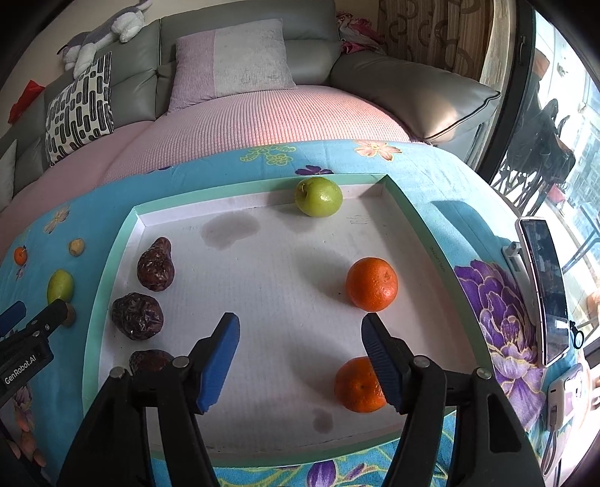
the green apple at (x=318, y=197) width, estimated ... 4.5 cm
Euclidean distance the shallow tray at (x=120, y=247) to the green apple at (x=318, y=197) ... 20.2 cm
